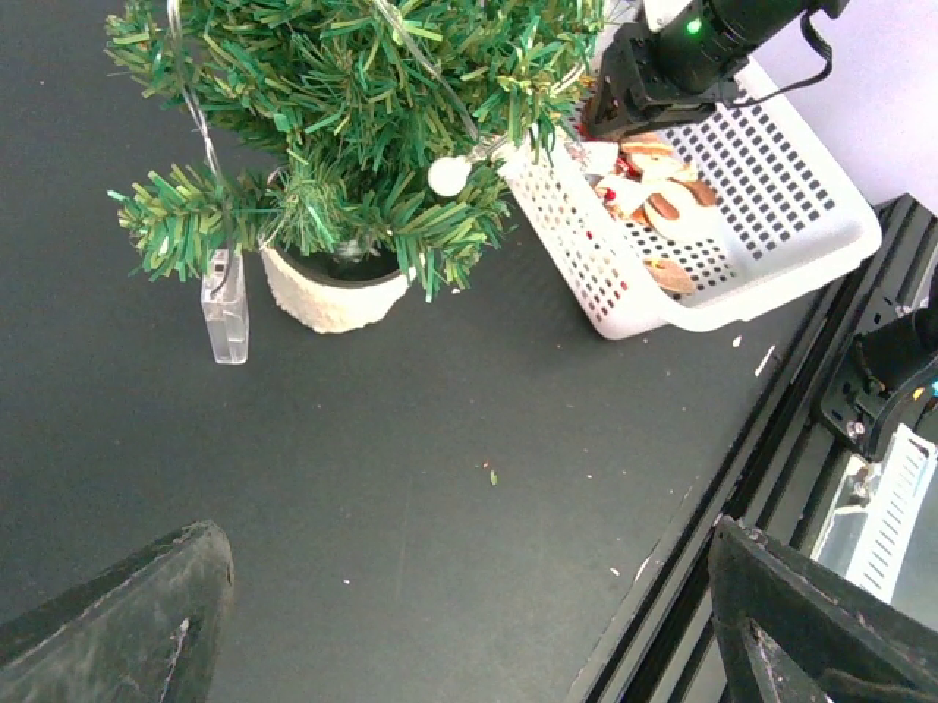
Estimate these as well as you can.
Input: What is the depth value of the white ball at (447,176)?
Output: Approx. 22.7 cm
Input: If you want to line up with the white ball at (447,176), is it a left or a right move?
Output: Left
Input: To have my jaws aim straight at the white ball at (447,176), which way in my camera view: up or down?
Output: Up
